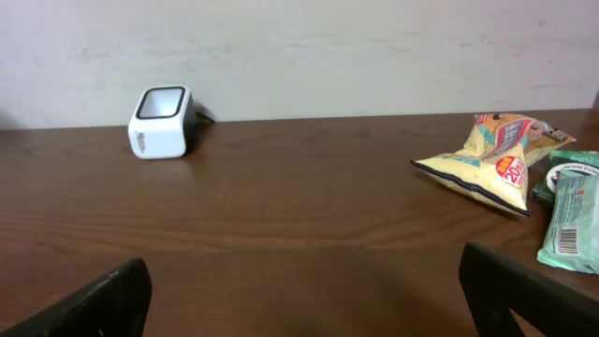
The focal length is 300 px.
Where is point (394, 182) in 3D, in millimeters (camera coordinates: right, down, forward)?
(134, 20, 417)

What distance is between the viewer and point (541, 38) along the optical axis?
1.709 feet

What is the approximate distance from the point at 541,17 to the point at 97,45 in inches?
30.26

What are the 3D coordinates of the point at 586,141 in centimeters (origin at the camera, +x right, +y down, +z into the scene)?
(46.6, -4.1, 48.4)

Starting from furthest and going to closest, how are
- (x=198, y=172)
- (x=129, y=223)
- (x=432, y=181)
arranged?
(x=198, y=172), (x=432, y=181), (x=129, y=223)

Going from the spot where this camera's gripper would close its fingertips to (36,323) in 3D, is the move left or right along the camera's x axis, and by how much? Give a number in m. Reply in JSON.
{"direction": "left", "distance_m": 0.052}

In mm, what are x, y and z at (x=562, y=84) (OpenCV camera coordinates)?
(498, -154, 563)

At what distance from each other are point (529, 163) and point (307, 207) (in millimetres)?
287

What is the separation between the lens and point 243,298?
0.905 feet

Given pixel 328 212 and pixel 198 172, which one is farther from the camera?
pixel 198 172

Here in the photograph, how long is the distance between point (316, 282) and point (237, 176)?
21.6cm

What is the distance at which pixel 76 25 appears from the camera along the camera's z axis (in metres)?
0.525

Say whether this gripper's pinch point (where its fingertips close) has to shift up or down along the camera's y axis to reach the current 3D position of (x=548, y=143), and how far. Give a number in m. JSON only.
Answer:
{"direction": "up", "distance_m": 0.064}

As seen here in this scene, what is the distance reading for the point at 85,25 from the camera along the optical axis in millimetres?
524

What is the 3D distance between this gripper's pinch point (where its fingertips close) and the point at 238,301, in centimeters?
20.4

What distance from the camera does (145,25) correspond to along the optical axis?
0.520m

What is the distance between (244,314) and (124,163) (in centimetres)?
35.9

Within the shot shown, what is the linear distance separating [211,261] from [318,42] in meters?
0.402

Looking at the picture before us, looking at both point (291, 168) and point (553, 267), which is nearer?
point (553, 267)

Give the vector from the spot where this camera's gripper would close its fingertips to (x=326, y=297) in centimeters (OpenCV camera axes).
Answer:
(2.7, 8.2, 17.8)

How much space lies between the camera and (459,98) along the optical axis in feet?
1.910

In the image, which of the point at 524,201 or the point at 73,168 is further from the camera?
the point at 73,168

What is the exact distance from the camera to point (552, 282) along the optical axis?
0.066 metres

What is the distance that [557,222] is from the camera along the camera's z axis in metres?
0.298

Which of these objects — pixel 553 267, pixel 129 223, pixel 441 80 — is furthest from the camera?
pixel 441 80

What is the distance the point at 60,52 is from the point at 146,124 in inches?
10.28

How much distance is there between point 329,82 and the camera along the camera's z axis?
1.861ft
